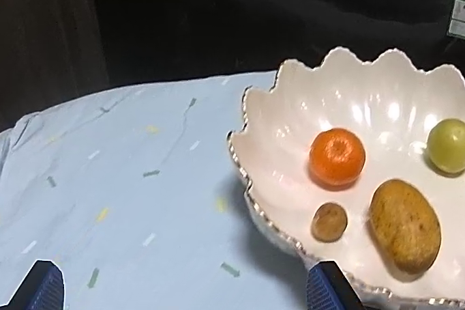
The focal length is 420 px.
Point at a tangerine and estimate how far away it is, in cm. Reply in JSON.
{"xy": [336, 158], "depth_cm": 31.6}
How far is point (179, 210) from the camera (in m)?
0.336
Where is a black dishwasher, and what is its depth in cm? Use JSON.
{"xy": [292, 1], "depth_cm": 53.3}
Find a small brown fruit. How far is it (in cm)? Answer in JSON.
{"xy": [328, 220], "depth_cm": 28.4}
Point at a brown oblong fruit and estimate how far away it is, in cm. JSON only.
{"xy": [404, 227], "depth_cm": 25.8}
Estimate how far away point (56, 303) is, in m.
0.107
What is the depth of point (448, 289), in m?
0.243
